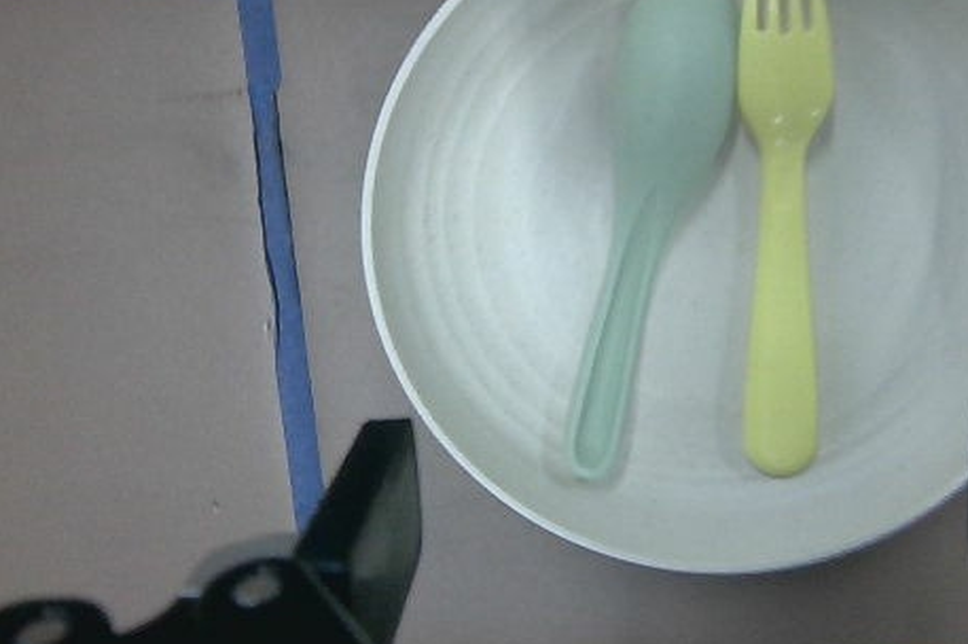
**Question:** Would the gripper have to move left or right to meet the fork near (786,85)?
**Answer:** right

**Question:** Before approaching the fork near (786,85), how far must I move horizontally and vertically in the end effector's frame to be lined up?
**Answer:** right: 3.0 centimeters and up: 4.9 centimeters

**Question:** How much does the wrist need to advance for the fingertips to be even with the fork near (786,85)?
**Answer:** 12.4 centimeters

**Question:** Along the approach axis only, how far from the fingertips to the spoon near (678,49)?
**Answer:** 13.5 centimeters

